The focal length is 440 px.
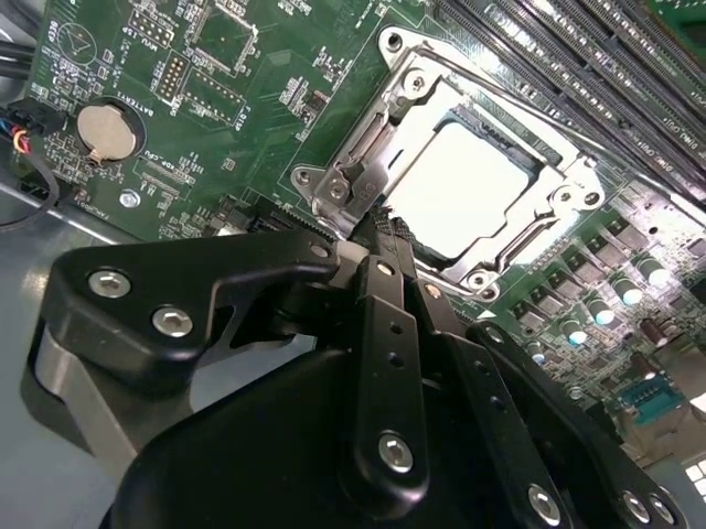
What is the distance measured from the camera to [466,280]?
0.182 meters

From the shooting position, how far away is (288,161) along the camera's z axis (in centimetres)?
16.1

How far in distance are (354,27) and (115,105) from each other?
85mm

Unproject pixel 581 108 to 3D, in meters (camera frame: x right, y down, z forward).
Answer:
(0.077, -0.052, 0.146)

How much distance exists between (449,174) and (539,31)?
0.167ft

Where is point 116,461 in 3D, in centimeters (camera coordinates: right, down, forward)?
(-3.4, 2.9, 6.3)

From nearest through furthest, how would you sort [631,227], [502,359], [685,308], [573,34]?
[502,359] < [573,34] < [631,227] < [685,308]

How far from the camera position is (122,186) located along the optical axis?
16.9 cm

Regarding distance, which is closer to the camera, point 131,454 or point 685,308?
point 131,454

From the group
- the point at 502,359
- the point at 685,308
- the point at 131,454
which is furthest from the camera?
the point at 685,308

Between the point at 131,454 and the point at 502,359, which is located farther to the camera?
the point at 502,359

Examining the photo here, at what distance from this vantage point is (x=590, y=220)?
17.0cm

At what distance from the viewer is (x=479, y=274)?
0.178m

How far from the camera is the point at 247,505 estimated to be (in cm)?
5.4

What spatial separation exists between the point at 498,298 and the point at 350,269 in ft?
0.322

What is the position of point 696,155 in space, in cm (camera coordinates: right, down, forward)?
(12.1, -3.7, 15.1)

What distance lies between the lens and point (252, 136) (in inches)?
6.15

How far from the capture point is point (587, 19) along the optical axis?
0.427 ft

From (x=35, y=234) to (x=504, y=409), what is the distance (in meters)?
0.167

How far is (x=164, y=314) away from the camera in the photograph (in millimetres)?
70

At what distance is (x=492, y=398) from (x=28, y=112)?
165mm

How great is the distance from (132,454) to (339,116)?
12.2 centimetres

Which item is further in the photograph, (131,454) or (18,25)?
(18,25)
